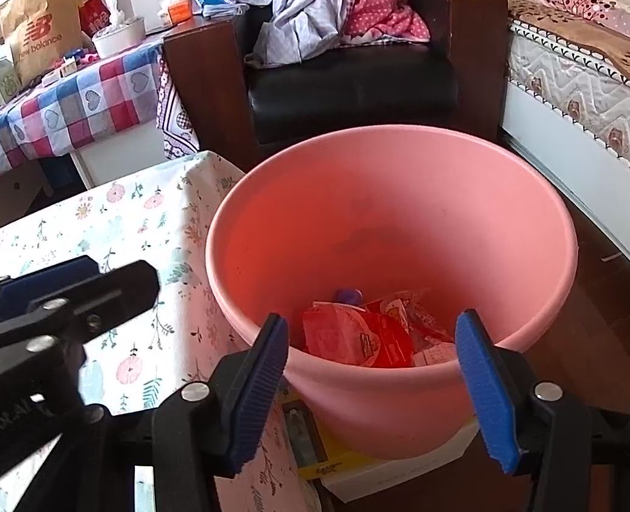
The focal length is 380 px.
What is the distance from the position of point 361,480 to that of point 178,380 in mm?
330

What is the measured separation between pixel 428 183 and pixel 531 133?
83.6 centimetres

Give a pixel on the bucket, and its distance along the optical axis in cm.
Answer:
[392,210], 33.8 cm

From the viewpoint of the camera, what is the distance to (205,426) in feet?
0.234

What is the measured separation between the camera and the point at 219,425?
71 millimetres

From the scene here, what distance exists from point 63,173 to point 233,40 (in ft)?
3.984

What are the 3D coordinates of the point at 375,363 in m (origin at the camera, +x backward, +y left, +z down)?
(-0.286, -0.046, 0.085)

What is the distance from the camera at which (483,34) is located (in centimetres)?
80.9

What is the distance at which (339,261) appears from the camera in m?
0.368

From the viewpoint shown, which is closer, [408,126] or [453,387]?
[453,387]

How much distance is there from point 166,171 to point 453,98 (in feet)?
2.757

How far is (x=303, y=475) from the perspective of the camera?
34.7cm

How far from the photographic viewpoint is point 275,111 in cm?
88.6

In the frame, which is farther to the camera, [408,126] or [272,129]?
[272,129]

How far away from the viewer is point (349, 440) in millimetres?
291

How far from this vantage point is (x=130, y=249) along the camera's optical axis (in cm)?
29.7

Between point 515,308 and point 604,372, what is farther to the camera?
point 604,372

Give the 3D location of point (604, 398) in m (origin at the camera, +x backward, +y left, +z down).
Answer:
(-0.525, -0.538, 0.294)
